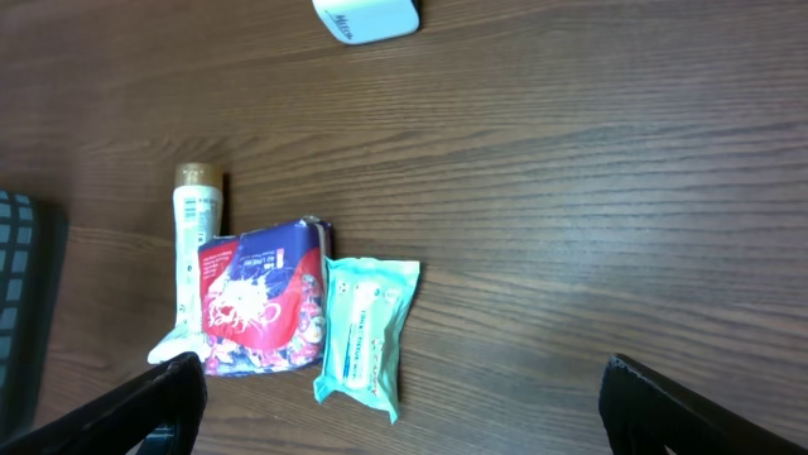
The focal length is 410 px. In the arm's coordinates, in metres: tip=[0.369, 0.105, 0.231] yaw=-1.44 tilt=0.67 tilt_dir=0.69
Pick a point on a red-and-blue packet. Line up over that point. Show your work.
Red-and-blue packet: pixel (245, 309)
Spot straight below the gripper: (522, 308)
Offset right in the picture ≈ -0.216 m
Offset up in the picture ≈ -0.004 m
Picture right, in the arm's axes = (cos(yaw), sin(yaw)) = (cos(-1.44), sin(-1.44)) = (0.130, -0.991)
Picture up, in the arm's axes = (-sin(yaw), cos(yaw)) = (0.991, 0.130)
Move = offset right · picture right + offset up · picture up = -0.216 · (0.130, -0.991) + (-0.004) · (0.991, 0.130) = (-0.032, 0.214) m
Goal = tip + move = (0.369, 0.105) + (-0.032, 0.214) = (0.337, 0.319) m
Distance to move = √((-0.032)² + 0.214²) = 0.216 m
Lined up to begin with (within 0.02 m)? 0.216 ≥ 0.02, so no
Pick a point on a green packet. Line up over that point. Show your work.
Green packet: pixel (371, 283)
Spot straight below the gripper: (522, 308)
Offset right in the picture ≈ -0.119 m
Offset up in the picture ≈ 0.018 m
Picture right, in the arm's axes = (cos(yaw), sin(yaw)) = (cos(-1.44), sin(-1.44)) = (0.130, -0.991)
Picture up, in the arm's axes = (-sin(yaw), cos(yaw)) = (0.991, 0.130)
Move = offset right · picture right + offset up · picture up = -0.119 · (0.130, -0.991) + 0.018 · (0.991, 0.130) = (0.002, 0.120) m
Goal = tip + move = (0.369, 0.105) + (0.002, 0.120) = (0.371, 0.225) m
Distance to move = √(0.002² + 0.120²) = 0.120 m
Lined up to begin with (within 0.02 m)? 0.120 ≥ 0.02, so no
